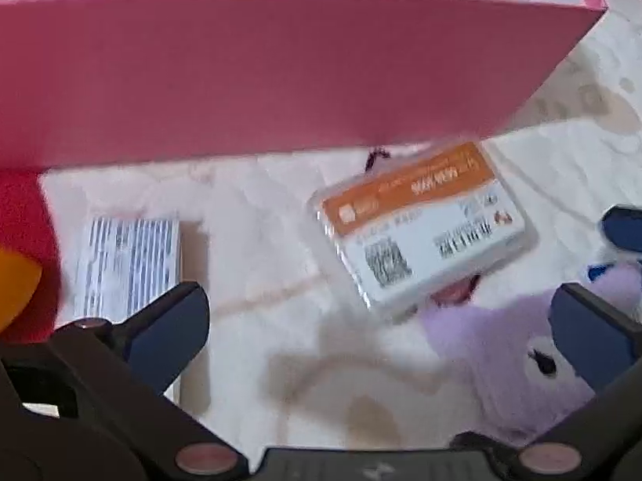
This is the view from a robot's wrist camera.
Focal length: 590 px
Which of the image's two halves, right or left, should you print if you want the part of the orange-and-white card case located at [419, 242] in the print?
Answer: right
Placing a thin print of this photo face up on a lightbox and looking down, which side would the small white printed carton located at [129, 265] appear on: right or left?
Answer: left
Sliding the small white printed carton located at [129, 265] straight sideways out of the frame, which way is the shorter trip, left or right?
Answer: left
